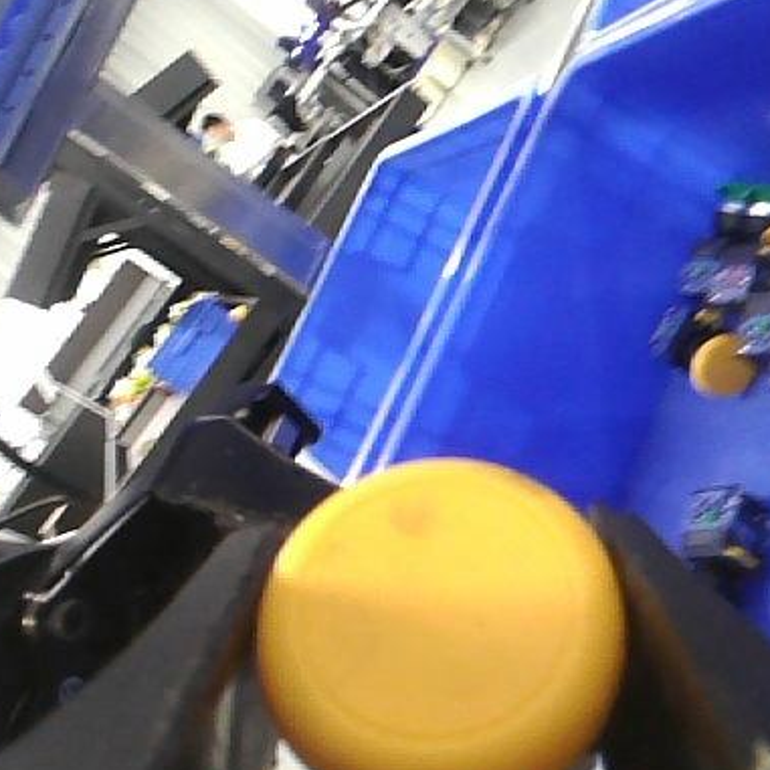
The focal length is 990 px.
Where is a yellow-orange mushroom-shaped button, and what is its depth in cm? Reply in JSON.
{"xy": [443, 623], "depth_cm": 9.3}
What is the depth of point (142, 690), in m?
0.079
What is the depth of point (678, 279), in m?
0.655
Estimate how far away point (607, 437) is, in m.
0.644
